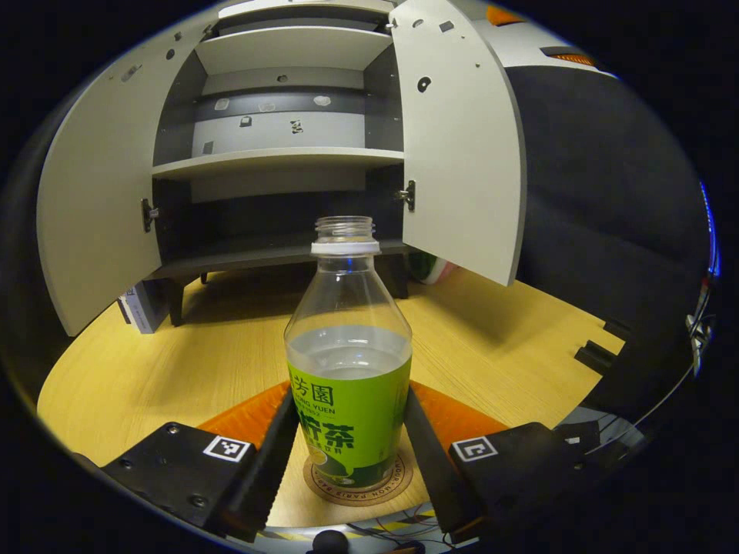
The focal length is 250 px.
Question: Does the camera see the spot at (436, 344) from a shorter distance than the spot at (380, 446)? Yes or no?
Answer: no

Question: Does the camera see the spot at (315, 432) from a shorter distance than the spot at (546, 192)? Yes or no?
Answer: yes

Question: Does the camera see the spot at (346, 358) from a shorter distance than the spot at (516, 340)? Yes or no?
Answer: yes

